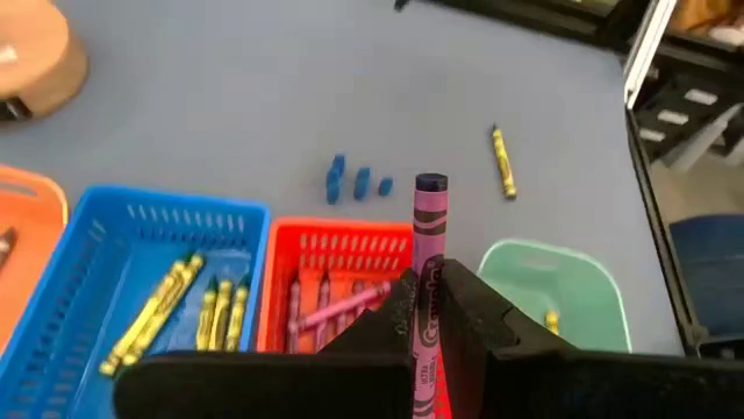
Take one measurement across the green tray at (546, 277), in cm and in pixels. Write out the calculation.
Physical size ~ 10.3 cm
Edges: (493, 245), (627, 329)
Size in pixels = sqrt((627 - 493)**2 + (329 - 245)**2) = 158 px
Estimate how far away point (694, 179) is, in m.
1.157
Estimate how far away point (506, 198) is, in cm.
36.0
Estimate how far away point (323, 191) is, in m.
0.325
